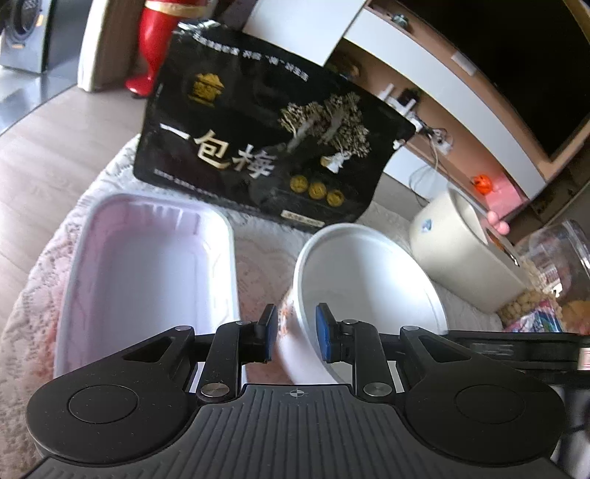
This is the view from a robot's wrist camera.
<question>If I drew a straight line from the spot at pixel column 457, row 368 to the spot at pixel column 485, row 220, how long would it be, in metres?</question>
<answer>The distance is about 0.434 m.</answer>
<question>From the camera's point of view, is the spot at pixel column 457, row 368 more than 0.1 m away?</question>
<answer>No.</answer>
<question>Is the spot at pixel column 485, row 241 farther from the camera than the spot at pixel column 485, row 220?</question>
<answer>No.</answer>
<question>How far does the spot at pixel column 303, row 167 lie from the point of view of this shot, in metres?</question>
<answer>It's roughly 0.250 m from the lens.</answer>
<question>What is the depth value of the spot at pixel column 268, row 149, in metres?</question>
<answer>The depth is 0.229 m.</answer>
<question>What's the z-distance of the spot at pixel column 302, row 227 from the camera, in metres?</question>
<answer>That's 0.297 m.</answer>
